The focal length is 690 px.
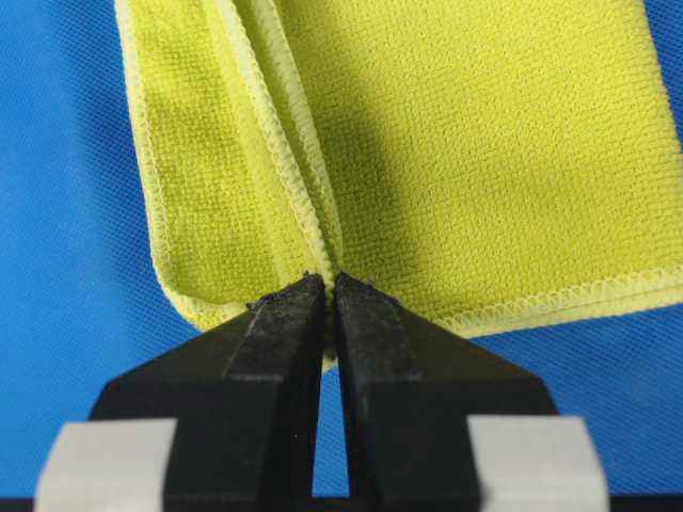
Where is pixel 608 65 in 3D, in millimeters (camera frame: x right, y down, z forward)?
(70, -52, 178)

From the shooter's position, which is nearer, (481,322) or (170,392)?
(170,392)

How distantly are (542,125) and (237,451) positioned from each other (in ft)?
0.440

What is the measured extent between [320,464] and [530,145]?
0.114 metres

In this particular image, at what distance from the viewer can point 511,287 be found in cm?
17.5

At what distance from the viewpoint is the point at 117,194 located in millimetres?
221

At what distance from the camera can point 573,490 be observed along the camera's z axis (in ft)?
0.236

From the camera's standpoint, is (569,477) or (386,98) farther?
(386,98)

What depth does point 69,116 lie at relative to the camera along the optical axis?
0.222 meters

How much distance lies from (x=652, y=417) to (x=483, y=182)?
86 millimetres

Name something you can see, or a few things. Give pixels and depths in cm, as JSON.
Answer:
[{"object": "towel", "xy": [470, 149], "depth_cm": 18.1}]

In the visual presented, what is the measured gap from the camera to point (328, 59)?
0.619ft

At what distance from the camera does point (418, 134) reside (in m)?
0.183

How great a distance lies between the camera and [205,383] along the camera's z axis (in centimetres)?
8.5

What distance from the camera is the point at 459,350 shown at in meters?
0.099

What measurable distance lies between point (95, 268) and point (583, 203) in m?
0.148

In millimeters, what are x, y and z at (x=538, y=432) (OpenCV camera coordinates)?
(23, 19, 78)
